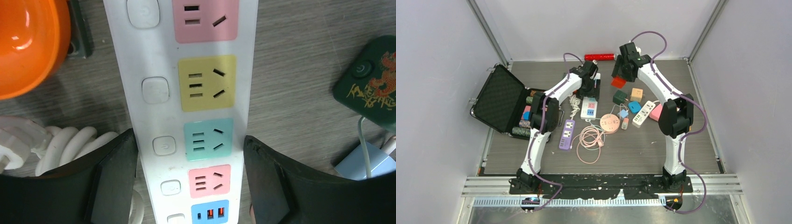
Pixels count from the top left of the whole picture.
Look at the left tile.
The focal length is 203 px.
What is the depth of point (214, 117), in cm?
11.9
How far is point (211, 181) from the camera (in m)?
0.143
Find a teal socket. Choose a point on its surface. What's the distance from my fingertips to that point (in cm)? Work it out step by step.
Where the fingertips would meet: pixel (193, 137), depth ≈ 14.9 cm
Teal socket: pixel (208, 139), depth ≈ 12.6 cm
Ahead = object depth − fingertip depth = 12.6 − 14.9 = -2.3 cm
Right of the fingertips ≈ 1.0 cm
Down from the fingertips ≈ -0.2 cm
Distance = √(ahead² + right² + down²) = √((-2.3)² + 1.0² + (-0.2)²) = 2.5 cm
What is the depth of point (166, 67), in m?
0.102
